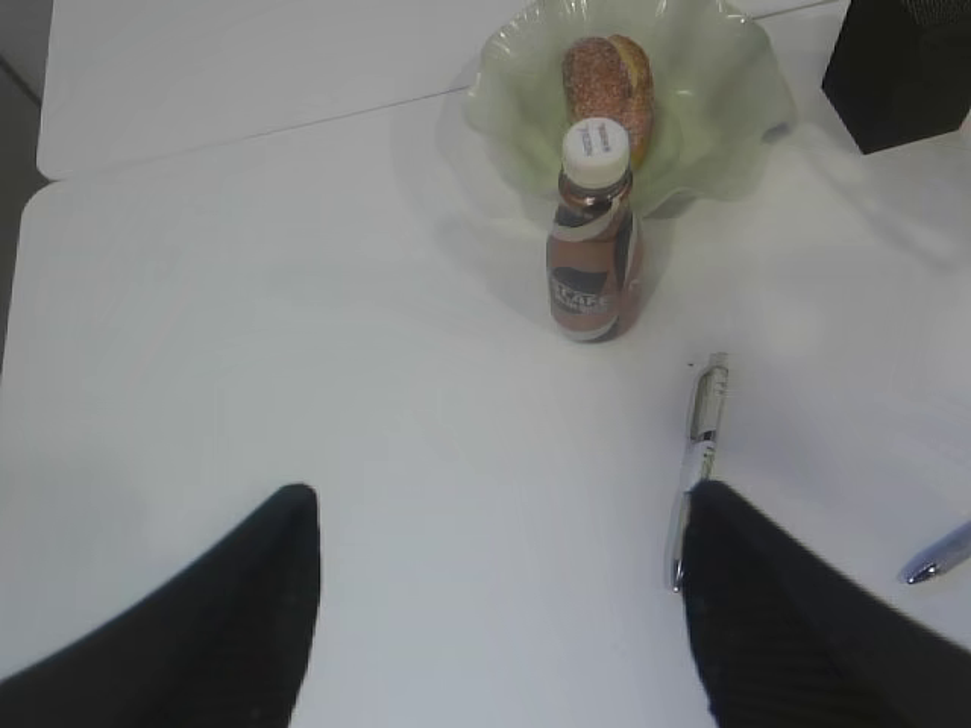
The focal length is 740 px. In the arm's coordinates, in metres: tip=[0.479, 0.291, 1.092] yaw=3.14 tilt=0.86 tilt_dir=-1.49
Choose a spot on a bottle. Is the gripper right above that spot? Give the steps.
Bottle: pixel (595, 249)
Going straight down, the gripper lands at: (548, 680)
Error right in the image: about 0.035 m
Error up in the image: about 0.202 m
Image right, in the arm's axes = (cos(yaw), sin(yaw)) = (cos(3.14), sin(3.14)) = (-1.000, 0.002)
Image up, in the arm's axes = (-sin(yaw), cos(yaw)) = (-0.002, -1.000)
Move = error right * image right + error up * image up = 0.035 * (-1.000, 0.002) + 0.202 * (-0.002, -1.000) = (-0.035, -0.202) m
Target = tip + move = (0.479, 0.291) + (-0.035, -0.202) = (0.444, 0.089) m
Length of the move = sqrt((-0.035)^2 + (-0.202)^2) = 0.205 m
Lined up (within 0.02 m)? 0.205 >= 0.02, so no
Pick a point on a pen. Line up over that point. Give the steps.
Pen: pixel (713, 382)
Going straight down, the gripper lands at: (548, 680)
Error right in the image: about 0.106 m
Error up in the image: about 0.164 m
Image right, in the arm's axes = (cos(yaw), sin(yaw)) = (cos(3.14), sin(3.14)) = (-1.000, 0.002)
Image up, in the arm's axes = (-sin(yaw), cos(yaw)) = (-0.002, -1.000)
Move = error right * image right + error up * image up = 0.106 * (-1.000, 0.002) + 0.164 * (-0.002, -1.000) = (-0.106, -0.164) m
Target = tip + move = (0.479, 0.291) + (-0.106, -0.164) = (0.373, 0.127) m
Length of the move = sqrt((-0.106)^2 + (-0.164)^2) = 0.195 m
Already lined up (within 0.02 m)? 0.195 >= 0.02, so no
